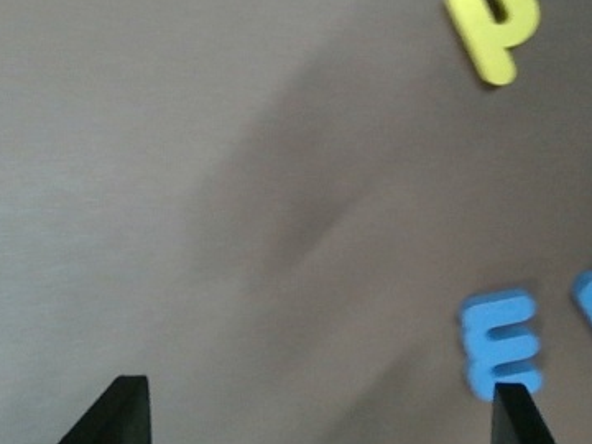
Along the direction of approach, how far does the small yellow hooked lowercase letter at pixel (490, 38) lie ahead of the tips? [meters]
0.037m
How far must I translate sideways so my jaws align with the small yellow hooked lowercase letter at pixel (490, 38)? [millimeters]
49mm right
